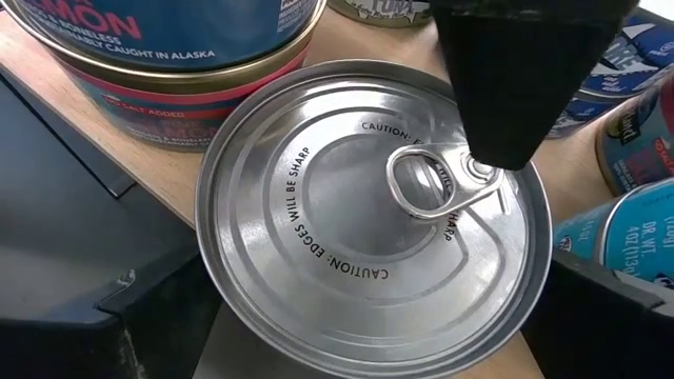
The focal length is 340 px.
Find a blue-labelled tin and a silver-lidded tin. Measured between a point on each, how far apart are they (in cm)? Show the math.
Blue-labelled tin: at (621, 235), depth ≈ 9.2 cm
Silver-lidded tin: at (387, 294), depth ≈ 7.6 cm
Offset in the image plane ≈ 6.7 cm
Depth offset = 9.2 − 7.6 = 1.6 cm
Distance = √(offset in the image plane² + depth offset²) = √(6.7² + 1.6²) = 6.9 cm
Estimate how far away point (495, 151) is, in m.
0.070
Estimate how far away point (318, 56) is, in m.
0.145
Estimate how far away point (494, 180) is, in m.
0.078
